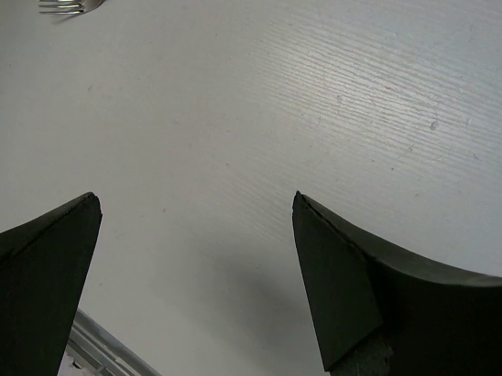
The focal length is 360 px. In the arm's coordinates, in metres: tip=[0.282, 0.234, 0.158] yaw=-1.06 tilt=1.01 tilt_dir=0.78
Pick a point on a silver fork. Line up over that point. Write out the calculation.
Silver fork: pixel (81, 1)
Going straight down, the gripper lands at: (275, 195)
Error right in the image ≈ -0.194 m
Error up in the image ≈ 0.191 m
Image right, in the arm's axes = (cos(yaw), sin(yaw)) = (cos(-1.06), sin(-1.06)) = (0.489, -0.872)
Image up, in the arm's axes = (-sin(yaw), cos(yaw)) = (0.872, 0.489)
Move = error right × image right + error up × image up = -0.194 × (0.489, -0.872) + 0.191 × (0.872, 0.489) = (0.072, 0.263) m
New position = tip + move = (0.282, 0.234) + (0.072, 0.263) = (0.354, 0.497) m
Distance to move = √(0.072² + 0.263²) = 0.273 m
Lined up to begin with (within 0.02 m)? 0.273 ≥ 0.02, so no
